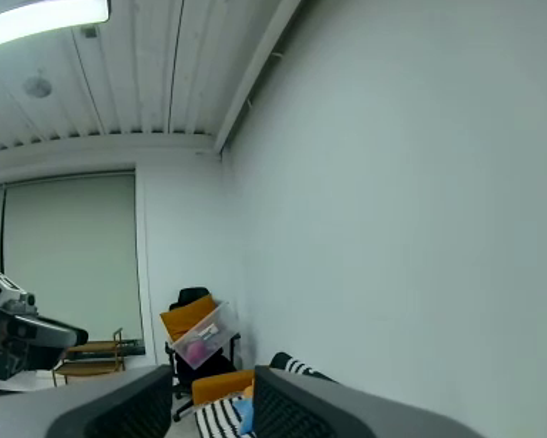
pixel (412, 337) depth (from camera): 67.9 cm
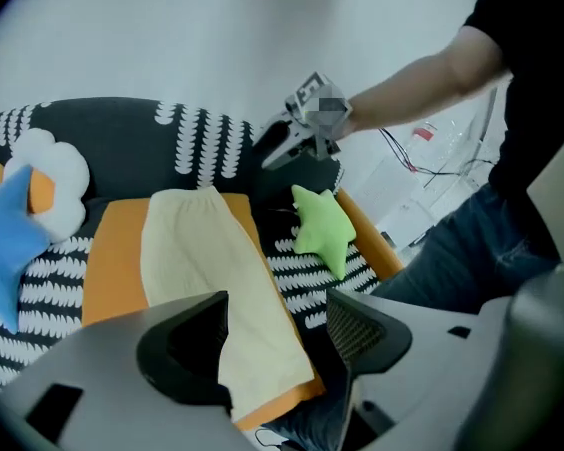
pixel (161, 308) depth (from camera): 7.0 cm
